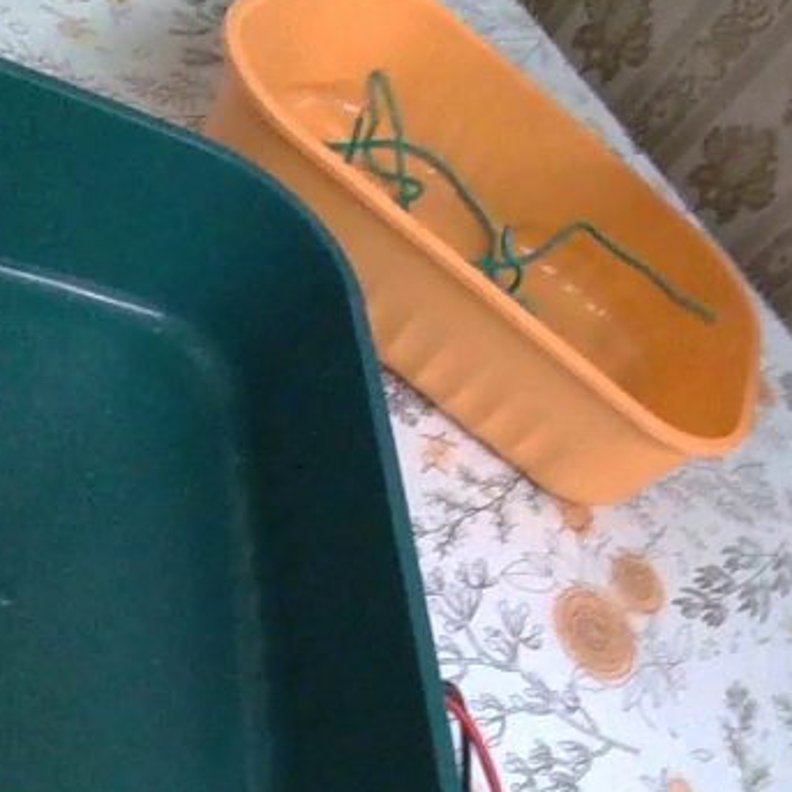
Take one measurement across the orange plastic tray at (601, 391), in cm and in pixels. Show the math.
Actual size ≈ 22.6 cm
Edges: (230, 17), (719, 453)
Size in the image = √((719 − 230)² + (453 − 17)²) = 655 px
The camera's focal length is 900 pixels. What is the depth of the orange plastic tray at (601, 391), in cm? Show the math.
Distance from the camera = focal length × actual size / size in the image = 900 × 22.6 / 655 = 31.1 cm
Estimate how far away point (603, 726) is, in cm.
31.8
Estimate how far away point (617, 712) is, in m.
0.325
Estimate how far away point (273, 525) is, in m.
0.267
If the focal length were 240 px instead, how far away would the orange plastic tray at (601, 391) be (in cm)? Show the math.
Distance from the camera = focal length × actual size / size in the image = 240 × 22.6 / 655 = 8.3 cm
